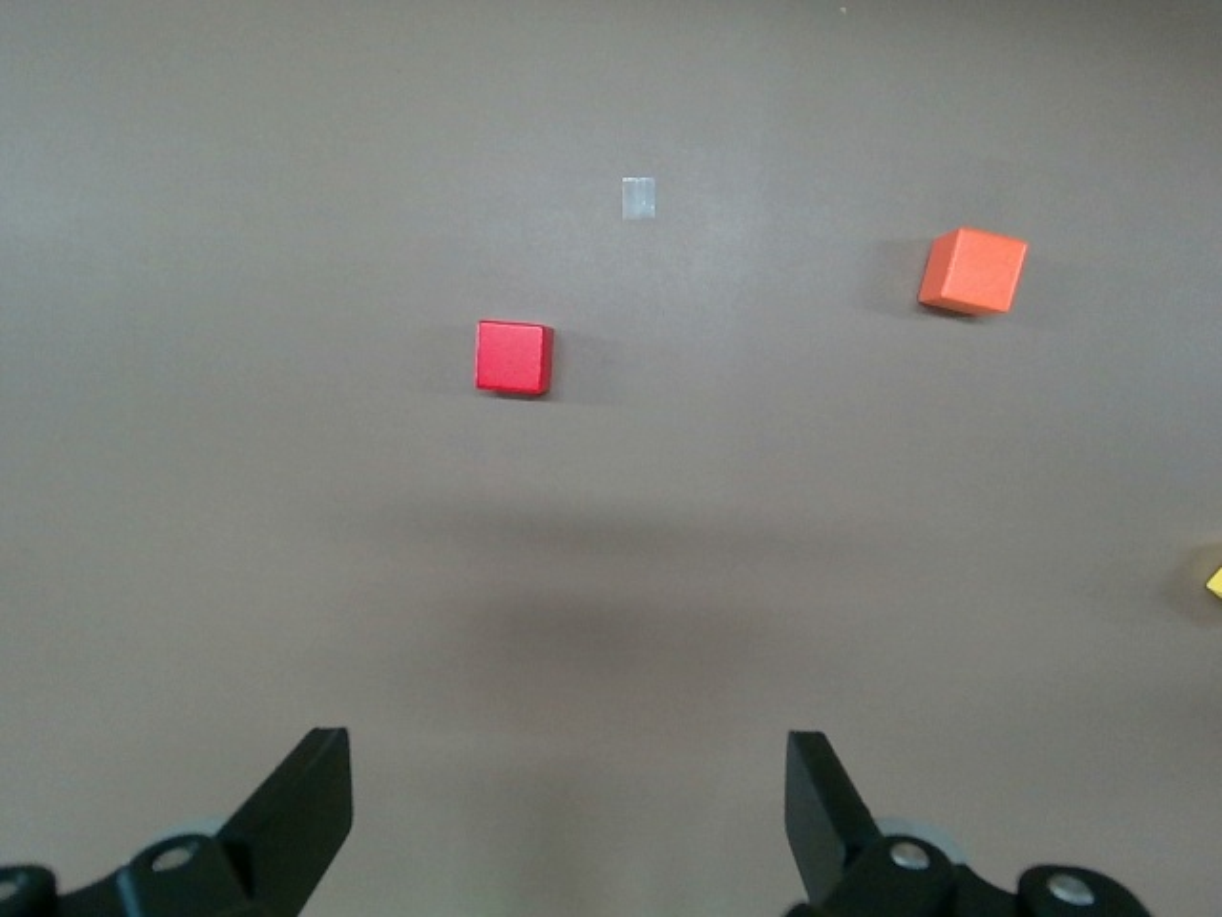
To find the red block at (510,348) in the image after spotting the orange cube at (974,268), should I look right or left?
left
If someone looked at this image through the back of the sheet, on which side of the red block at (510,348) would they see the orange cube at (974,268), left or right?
left
